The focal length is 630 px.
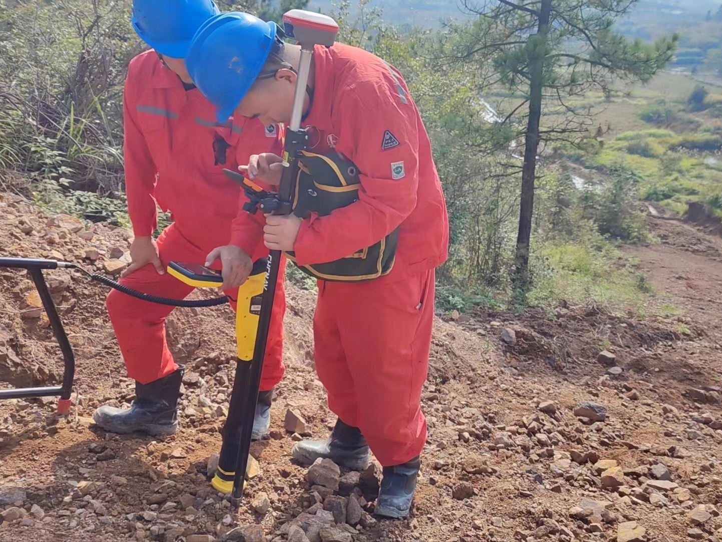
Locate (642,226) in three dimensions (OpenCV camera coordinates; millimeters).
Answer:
(9094, -1440, 19938)

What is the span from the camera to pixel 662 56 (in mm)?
8894

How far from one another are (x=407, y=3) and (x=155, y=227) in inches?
723

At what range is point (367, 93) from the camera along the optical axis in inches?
75.3

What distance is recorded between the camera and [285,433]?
121 inches

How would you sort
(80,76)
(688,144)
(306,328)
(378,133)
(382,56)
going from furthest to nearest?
(688,144)
(382,56)
(80,76)
(306,328)
(378,133)

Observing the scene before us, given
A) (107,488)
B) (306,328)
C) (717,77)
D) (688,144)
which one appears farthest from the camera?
(717,77)

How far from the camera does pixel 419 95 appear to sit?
11.4 m

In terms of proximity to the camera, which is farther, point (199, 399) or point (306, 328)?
point (306, 328)

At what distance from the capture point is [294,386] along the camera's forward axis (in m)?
3.64

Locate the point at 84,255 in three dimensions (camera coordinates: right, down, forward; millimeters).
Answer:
(-1705, -96, 4035)

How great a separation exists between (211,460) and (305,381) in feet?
3.91

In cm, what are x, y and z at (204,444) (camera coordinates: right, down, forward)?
(-69, 77, 287)

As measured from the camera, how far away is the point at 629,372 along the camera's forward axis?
582 cm

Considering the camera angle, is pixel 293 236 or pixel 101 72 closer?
pixel 293 236

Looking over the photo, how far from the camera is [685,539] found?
8.70 ft

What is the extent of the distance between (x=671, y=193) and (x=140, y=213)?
1138 inches

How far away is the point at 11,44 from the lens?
255 inches

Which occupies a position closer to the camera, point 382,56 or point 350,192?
point 350,192

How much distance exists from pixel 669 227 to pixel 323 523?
72.0 feet

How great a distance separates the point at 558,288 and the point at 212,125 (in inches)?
352

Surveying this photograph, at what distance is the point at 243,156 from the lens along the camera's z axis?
2.47m

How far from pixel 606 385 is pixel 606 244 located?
13.1 metres
